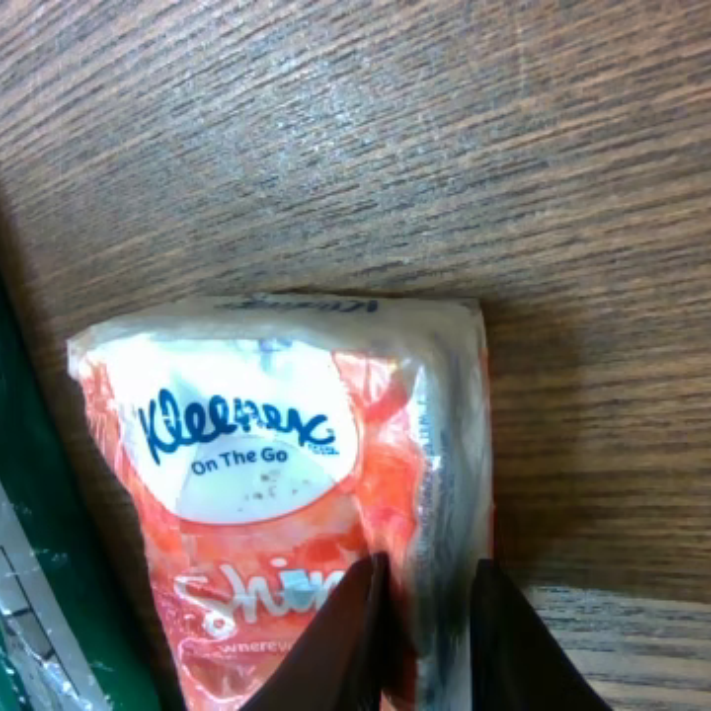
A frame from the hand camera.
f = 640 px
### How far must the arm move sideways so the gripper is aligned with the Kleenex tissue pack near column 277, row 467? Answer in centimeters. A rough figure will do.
2 cm to the left

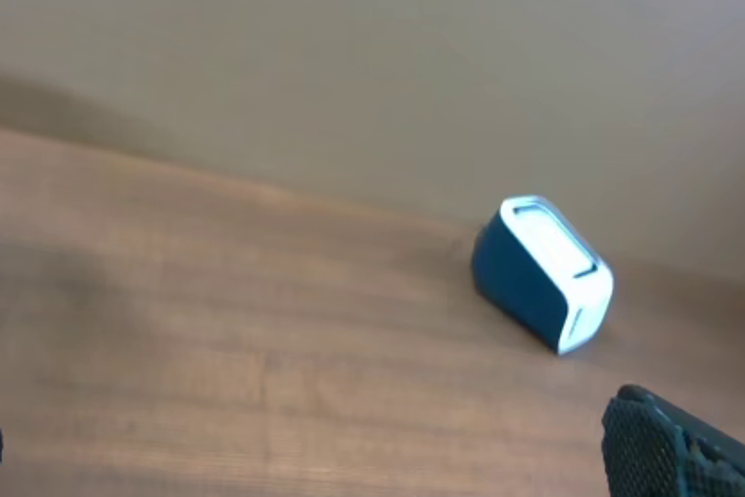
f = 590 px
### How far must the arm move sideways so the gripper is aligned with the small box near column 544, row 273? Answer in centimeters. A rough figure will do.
20 cm to the right

